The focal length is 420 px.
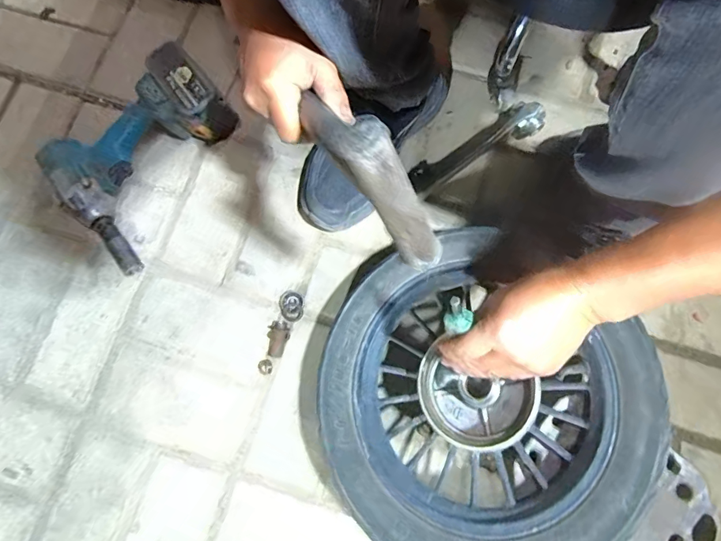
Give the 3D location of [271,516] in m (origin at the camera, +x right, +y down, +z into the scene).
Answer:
(-0.101, 0.288, 0.544)

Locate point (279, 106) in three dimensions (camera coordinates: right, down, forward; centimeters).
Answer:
(-6.3, -13.3, 34.0)

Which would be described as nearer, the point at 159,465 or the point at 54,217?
the point at 159,465

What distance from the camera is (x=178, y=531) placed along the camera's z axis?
0.546 m

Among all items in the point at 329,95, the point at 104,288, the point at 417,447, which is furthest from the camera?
the point at 104,288

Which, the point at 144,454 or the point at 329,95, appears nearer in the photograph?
the point at 329,95

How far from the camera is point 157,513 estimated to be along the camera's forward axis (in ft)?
1.811

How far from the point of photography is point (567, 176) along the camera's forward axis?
520 mm

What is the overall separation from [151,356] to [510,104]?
57.6 centimetres

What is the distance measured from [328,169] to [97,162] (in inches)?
11.53

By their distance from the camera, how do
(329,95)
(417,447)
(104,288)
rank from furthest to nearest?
(104,288), (417,447), (329,95)

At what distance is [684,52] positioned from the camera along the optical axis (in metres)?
0.193

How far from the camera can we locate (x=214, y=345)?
573mm

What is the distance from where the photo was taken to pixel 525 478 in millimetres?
437

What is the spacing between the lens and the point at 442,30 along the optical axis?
0.580 m

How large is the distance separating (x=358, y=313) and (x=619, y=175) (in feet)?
1.000

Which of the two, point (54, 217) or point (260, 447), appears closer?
point (260, 447)

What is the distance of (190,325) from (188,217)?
0.144 m

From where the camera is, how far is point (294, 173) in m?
0.595

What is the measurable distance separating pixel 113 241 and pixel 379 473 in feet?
1.398

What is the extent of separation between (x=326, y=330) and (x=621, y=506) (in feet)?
1.182

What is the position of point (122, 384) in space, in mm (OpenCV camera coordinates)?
(-292, 138, 581)

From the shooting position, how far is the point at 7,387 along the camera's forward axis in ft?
1.954
